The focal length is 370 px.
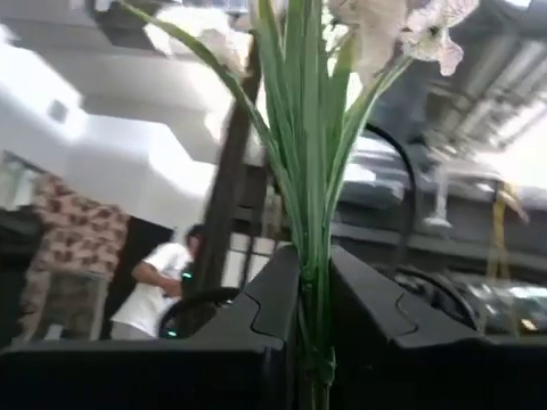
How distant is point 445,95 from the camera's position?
2734 millimetres

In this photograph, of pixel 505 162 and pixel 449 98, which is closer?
pixel 449 98

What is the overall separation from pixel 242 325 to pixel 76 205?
3.40 meters

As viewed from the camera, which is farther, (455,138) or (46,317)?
(455,138)

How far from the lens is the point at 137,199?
3.69 meters

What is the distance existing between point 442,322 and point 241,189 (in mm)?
535

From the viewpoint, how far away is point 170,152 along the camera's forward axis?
12.853ft

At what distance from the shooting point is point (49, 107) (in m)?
3.53

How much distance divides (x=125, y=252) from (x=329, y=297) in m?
3.64

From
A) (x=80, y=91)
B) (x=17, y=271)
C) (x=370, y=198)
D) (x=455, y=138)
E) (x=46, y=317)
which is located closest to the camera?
(x=17, y=271)

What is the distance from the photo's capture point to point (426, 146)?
10.895 feet

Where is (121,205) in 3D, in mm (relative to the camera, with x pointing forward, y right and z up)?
(3648, -1481, -4)

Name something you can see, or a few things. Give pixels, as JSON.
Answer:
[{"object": "white blossoms", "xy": [377, 27]}]

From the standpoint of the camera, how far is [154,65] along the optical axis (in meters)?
3.35

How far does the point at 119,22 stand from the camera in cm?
294.0

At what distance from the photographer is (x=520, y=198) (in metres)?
4.11

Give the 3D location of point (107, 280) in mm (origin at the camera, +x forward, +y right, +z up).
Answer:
(3143, -1390, -635)

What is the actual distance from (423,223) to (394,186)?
53.3cm
